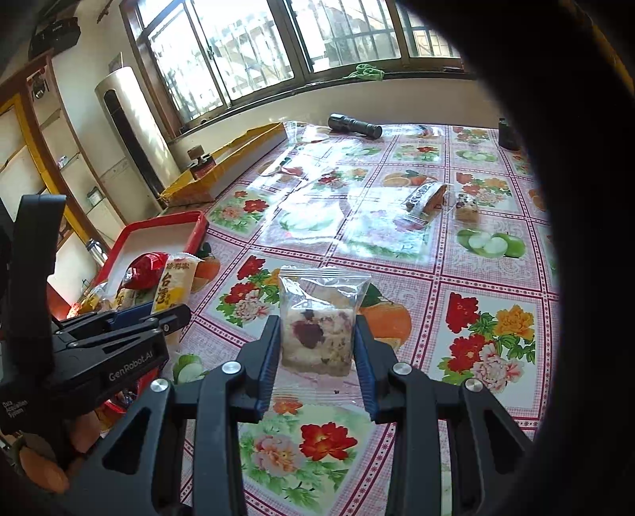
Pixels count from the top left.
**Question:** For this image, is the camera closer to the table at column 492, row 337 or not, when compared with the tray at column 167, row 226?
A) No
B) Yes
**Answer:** B) Yes

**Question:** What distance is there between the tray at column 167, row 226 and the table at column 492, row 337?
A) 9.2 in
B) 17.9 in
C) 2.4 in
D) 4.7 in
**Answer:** B) 17.9 in

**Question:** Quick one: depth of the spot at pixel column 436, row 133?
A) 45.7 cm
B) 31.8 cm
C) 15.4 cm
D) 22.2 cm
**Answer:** A) 45.7 cm

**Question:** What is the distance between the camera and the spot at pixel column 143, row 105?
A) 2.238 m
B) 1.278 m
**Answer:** B) 1.278 m

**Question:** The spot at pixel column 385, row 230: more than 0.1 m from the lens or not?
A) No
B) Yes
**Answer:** B) Yes

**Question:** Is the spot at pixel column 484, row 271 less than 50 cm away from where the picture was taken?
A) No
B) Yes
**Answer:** B) Yes

